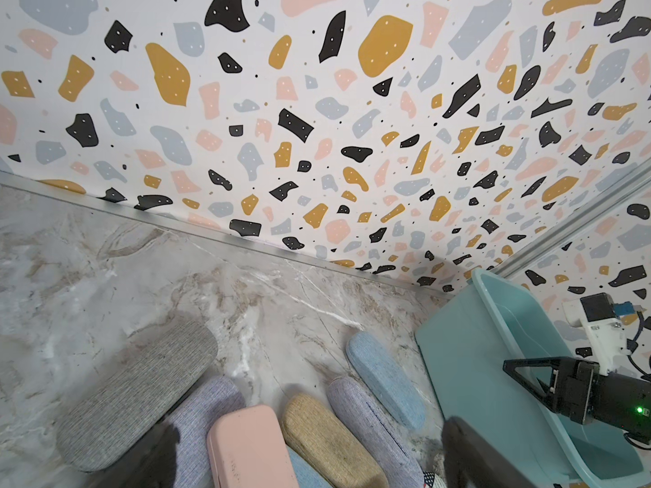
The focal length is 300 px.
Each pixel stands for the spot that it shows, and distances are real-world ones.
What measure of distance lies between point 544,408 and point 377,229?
358mm

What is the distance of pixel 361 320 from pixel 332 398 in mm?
183

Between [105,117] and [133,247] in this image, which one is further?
[133,247]

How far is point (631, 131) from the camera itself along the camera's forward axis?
1.867ft

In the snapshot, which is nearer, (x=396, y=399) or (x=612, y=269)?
(x=396, y=399)

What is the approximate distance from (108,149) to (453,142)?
1.620 feet

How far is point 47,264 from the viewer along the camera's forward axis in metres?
0.315

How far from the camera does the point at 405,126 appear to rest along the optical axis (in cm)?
46.0

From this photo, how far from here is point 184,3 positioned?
30.1cm

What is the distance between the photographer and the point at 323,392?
418 millimetres

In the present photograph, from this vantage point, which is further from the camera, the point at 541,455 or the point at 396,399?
the point at 396,399

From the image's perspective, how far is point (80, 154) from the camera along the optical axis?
37.0 cm

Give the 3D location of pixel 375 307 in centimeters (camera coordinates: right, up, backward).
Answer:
(9.8, -12.1, -60.6)

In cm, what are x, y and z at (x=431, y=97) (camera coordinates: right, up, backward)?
(14.4, 18.6, -43.8)

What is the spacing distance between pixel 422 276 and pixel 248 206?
476mm

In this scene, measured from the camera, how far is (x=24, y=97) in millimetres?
315

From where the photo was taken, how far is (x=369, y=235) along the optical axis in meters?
0.619
